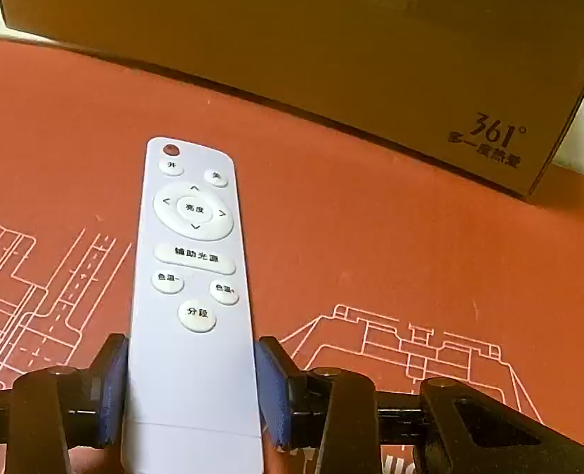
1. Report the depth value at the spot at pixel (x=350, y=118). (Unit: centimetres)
Roughly 25.1 cm.
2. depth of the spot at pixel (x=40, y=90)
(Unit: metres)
Roughly 0.254 m.
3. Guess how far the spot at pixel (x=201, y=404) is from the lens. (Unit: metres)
Roughly 0.126 m.
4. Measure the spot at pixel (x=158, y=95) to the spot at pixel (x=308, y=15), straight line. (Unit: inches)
Roughly 3.6 in.
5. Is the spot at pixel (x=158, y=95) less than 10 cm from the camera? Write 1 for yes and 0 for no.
0
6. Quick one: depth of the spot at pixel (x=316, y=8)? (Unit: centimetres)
Roughly 21.4 cm.
